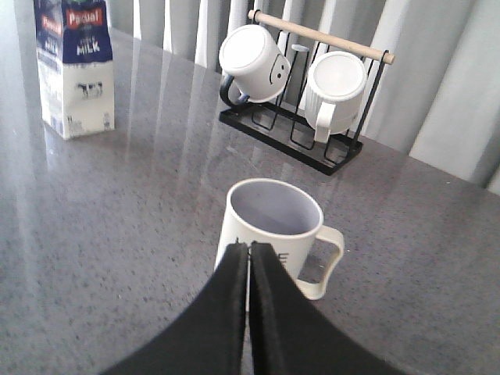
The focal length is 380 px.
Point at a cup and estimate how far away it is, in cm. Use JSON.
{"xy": [269, 211], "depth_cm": 36.9}
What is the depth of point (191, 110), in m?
0.66
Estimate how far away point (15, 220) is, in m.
0.38
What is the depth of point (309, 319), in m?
0.07
